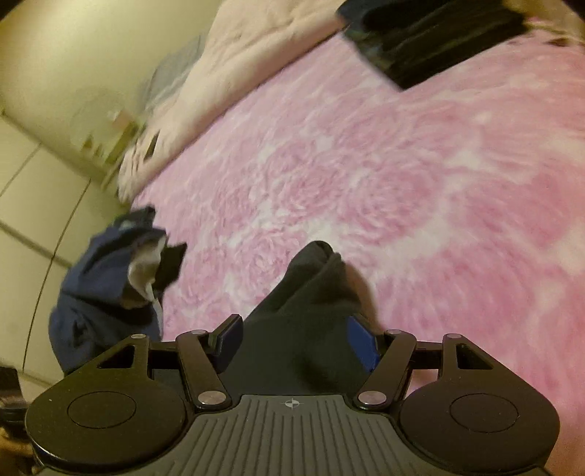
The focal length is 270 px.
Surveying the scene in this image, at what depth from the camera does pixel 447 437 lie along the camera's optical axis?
43 millimetres

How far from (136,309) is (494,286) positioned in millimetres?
572

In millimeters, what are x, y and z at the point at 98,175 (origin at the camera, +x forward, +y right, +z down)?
(1786, -1540, -645)

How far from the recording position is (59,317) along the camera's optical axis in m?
0.46

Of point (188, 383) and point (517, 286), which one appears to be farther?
point (517, 286)

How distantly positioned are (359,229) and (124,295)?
439 mm

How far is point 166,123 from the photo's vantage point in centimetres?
97.4

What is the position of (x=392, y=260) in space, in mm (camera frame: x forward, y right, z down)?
(258, 102, 6)

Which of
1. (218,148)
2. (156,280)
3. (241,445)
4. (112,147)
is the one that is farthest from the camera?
(112,147)

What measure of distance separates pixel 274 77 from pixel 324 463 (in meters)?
0.93

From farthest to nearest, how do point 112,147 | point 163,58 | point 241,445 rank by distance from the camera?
point 112,147 → point 163,58 → point 241,445

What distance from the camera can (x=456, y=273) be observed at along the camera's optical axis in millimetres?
211

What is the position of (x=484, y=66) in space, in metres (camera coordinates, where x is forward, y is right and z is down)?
(0.264, 0.299, -0.287)

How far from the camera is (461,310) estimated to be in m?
0.20

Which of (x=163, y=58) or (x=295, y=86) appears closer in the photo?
(x=295, y=86)

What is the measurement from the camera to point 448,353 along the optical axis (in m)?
0.07

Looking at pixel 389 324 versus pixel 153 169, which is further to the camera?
pixel 153 169

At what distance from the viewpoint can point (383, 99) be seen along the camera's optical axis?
38.2cm

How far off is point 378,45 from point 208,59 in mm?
919

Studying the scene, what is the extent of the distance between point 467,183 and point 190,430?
0.983ft

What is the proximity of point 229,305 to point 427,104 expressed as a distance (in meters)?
0.41

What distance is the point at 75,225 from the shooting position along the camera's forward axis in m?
1.51

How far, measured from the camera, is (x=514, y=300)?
0.17 meters
